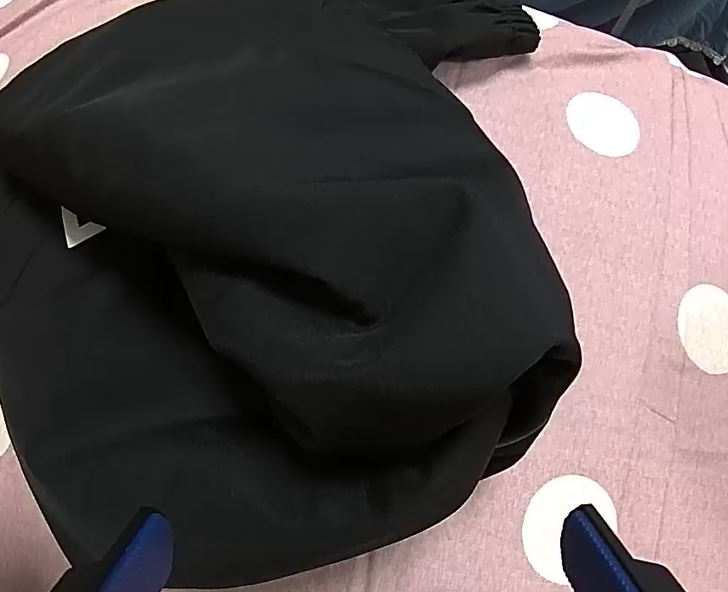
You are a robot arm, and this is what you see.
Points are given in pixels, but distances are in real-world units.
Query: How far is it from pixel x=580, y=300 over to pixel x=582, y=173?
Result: 11 cm
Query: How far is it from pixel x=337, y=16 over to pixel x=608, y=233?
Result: 25 cm
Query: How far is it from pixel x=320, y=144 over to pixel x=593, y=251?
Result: 22 cm
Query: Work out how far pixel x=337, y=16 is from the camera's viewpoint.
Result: 32 cm
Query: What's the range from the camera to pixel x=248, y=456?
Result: 24 cm
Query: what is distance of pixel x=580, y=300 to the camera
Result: 34 cm
